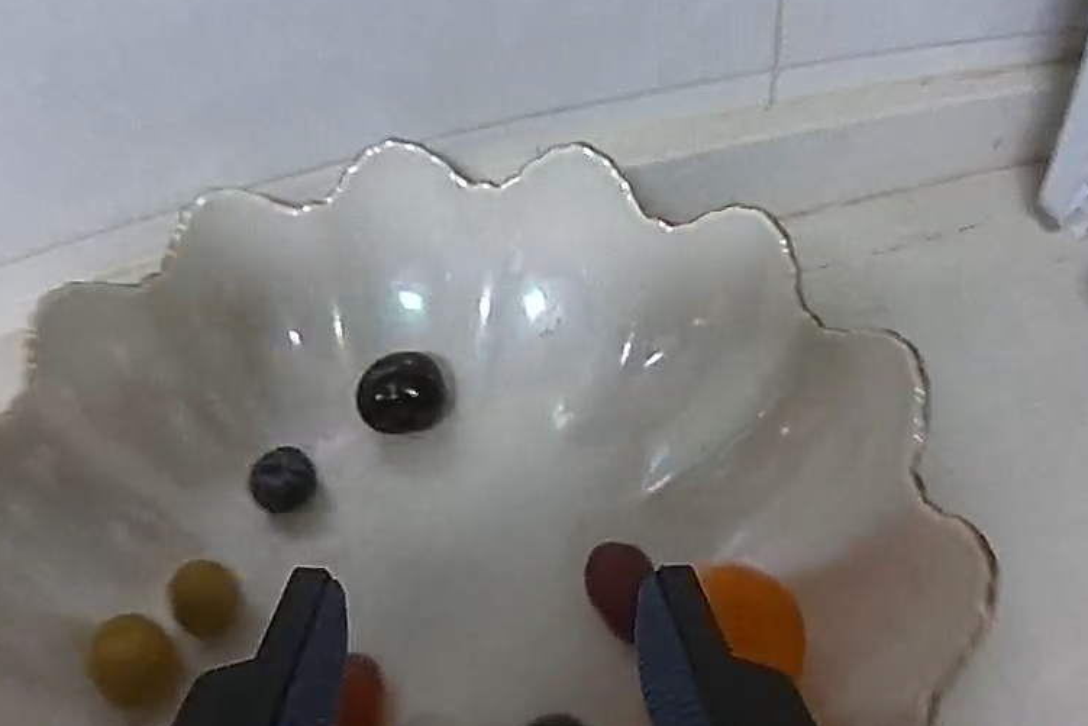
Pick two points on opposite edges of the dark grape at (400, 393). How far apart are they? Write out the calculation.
Real span ≈ 3.1 cm
Opposite edges: (356, 399), (452, 387)
Span in pixels = √((452 - 356)² + (399 - 387)²) = 97 px
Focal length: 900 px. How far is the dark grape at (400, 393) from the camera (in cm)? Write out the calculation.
Depth = focal length · real span / span in pixels = 900 · 3.1 / 97 = 28.8 cm
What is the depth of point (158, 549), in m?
0.271
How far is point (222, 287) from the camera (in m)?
0.291
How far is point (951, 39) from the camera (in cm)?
32.5
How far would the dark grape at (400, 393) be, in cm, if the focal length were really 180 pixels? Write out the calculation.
Depth = focal length · real span / span in pixels = 180 · 3.1 / 97 = 5.8 cm
